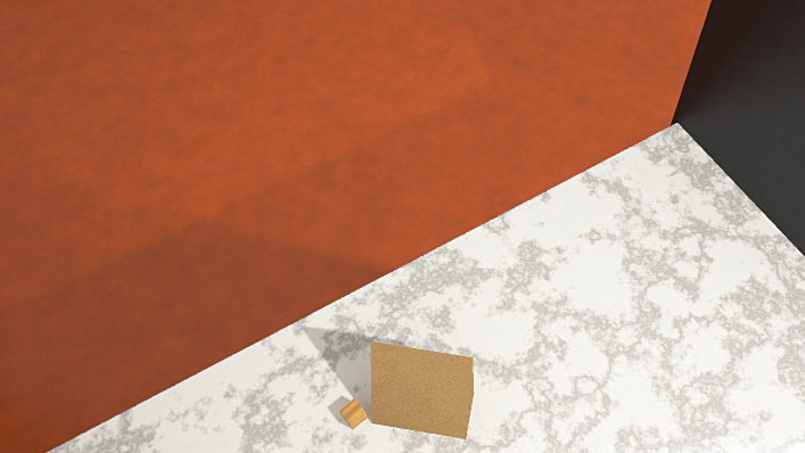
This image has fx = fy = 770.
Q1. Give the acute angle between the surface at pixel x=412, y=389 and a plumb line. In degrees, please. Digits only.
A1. 25

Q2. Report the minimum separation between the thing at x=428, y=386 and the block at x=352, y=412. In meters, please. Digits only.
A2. 0.007

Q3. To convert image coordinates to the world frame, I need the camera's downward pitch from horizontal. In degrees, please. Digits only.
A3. 59

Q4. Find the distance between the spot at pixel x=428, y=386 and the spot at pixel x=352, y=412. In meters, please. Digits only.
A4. 0.110

